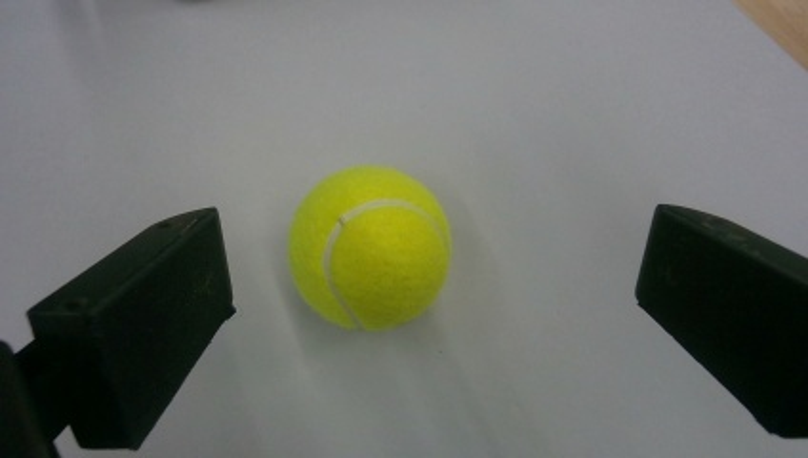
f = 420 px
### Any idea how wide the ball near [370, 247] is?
61 millimetres

